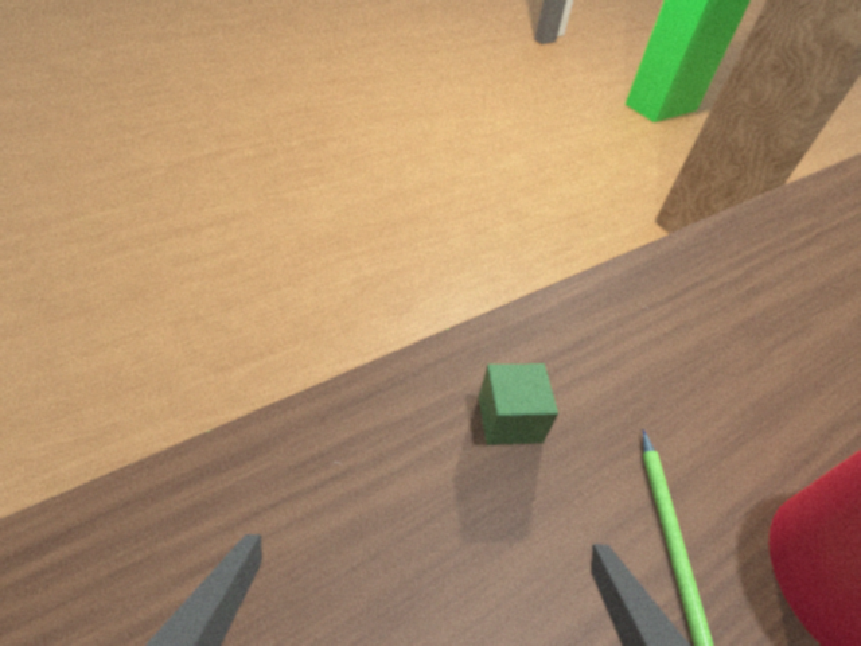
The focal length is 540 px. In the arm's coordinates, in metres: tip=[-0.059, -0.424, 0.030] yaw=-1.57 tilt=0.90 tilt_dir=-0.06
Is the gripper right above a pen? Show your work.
Pen: pixel (676, 548)
Where the gripper would land if lowered straight down: (403, 638)
Gap right in the picture ≈ 0.121 m
Gap up in the picture ≈ 0.039 m
Picture right, in the arm's axes = (cos(yaw), sin(yaw)) = (cos(-1.57), sin(-1.57)) = (0.001, -1.000)
Picture up, in the arm's axes = (-sin(yaw), cos(yaw)) = (1.000, 0.001)
Move = gap right × picture right + gap up × picture up = 0.121 × (0.001, -1.000) + 0.039 × (1.000, 0.001) = (0.039, -0.121) m
New position = tip + move = (-0.059, -0.424) + (0.039, -0.121) = (-0.020, -0.545) m
Length of the move = √(0.039² + (-0.121)²) = 0.127 m
Lined up (within 0.02 m)? 0.127 ≥ 0.02, so no
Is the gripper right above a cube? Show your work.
Cube: pixel (517, 404)
Where the gripper would land if lowered straight down: (403, 638)
Gap right in the picture ≈ 0.048 m
Gap up in the picture ≈ 0.095 m
Picture right, in the arm's axes = (cos(yaw), sin(yaw)) = (cos(-1.57), sin(-1.57)) = (0.001, -1.000)
Picture up, in the arm's axes = (-sin(yaw), cos(yaw)) = (1.000, 0.001)
Move = gap right × picture right + gap up × picture up = 0.048 × (0.001, -1.000) + 0.095 × (1.000, 0.001) = (0.095, -0.048) m
New position = tip + move = (-0.059, -0.424) + (0.095, -0.048) = (0.036, -0.472) m
Length of the move = √(0.095² + (-0.048)²) = 0.106 m
Lined up (within 0.02 m)? 0.106 ≥ 0.02, so no
